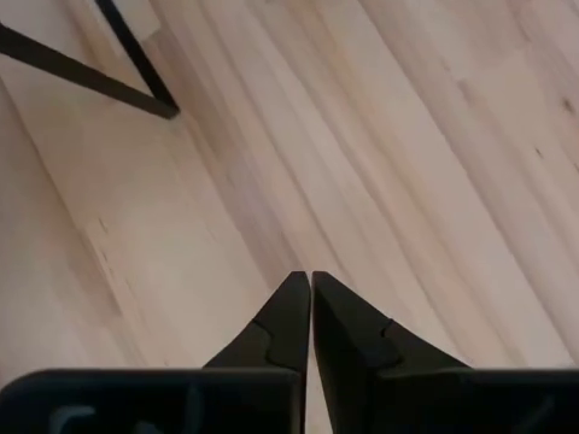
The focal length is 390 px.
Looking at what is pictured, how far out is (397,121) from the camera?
25.0cm

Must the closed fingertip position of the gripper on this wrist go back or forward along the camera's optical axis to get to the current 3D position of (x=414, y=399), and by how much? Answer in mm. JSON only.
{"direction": "back", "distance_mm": 62}

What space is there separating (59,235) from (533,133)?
0.335 metres

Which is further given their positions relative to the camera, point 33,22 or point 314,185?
point 33,22

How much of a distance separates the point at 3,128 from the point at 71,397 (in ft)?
1.151

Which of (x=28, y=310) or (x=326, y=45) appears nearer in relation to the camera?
(x=326, y=45)

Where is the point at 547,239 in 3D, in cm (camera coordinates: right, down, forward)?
(15.4, 1.3, 23.7)

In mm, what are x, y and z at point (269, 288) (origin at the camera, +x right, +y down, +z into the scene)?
(-14, 49, 267)

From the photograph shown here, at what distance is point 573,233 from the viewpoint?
23.4cm

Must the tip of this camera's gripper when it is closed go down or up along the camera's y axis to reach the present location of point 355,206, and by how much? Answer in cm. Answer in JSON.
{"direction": "up", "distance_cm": 2.6}

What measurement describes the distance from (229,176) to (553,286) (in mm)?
214

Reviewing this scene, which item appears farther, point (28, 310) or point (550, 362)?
point (28, 310)

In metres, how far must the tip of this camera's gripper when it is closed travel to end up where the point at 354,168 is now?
0.158

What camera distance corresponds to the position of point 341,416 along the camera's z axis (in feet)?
0.249

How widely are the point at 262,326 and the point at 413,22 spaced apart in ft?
0.787

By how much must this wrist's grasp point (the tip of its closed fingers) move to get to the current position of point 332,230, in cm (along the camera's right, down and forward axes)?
(2.1, -1.0, 14.9)

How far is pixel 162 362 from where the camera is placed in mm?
283

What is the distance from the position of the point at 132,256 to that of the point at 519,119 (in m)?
0.273

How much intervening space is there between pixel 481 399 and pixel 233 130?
0.251m

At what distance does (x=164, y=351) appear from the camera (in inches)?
11.10

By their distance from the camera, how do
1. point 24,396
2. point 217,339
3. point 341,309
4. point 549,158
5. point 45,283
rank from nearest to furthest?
point 24,396 < point 341,309 < point 549,158 < point 217,339 < point 45,283

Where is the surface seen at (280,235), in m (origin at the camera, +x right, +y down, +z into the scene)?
(-0.006, 0.013, 0.265)

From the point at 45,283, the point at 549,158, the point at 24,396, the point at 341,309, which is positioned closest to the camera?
the point at 24,396

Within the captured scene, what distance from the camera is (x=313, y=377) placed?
0.263 meters

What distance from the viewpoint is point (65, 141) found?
0.292 meters

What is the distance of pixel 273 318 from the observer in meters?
0.075

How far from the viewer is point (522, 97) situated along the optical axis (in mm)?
237
